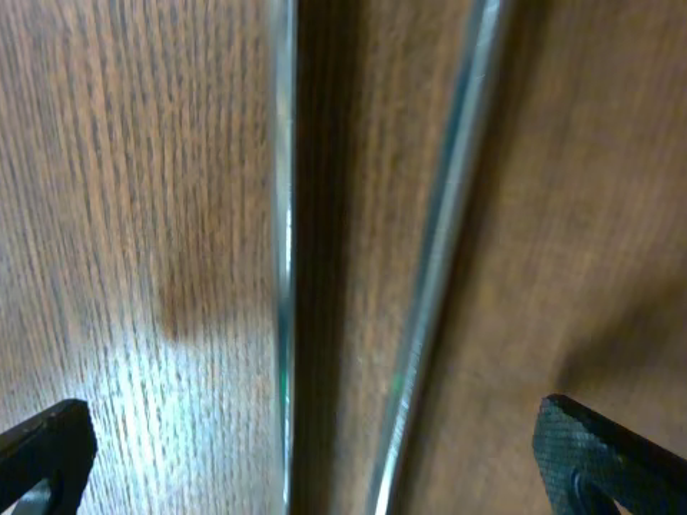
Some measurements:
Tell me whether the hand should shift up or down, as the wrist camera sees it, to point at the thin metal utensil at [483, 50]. In the gripper's camera frame, the direction toward the thin metal utensil at [483, 50] is up.
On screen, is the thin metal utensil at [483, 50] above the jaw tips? Yes.
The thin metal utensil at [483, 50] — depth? The thin metal utensil at [483, 50] is at a depth of 8.0 centimeters.
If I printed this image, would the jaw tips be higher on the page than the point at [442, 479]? Yes.
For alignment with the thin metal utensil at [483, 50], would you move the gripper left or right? Compared with the jaws, the thin metal utensil at [483, 50] is off to the right.
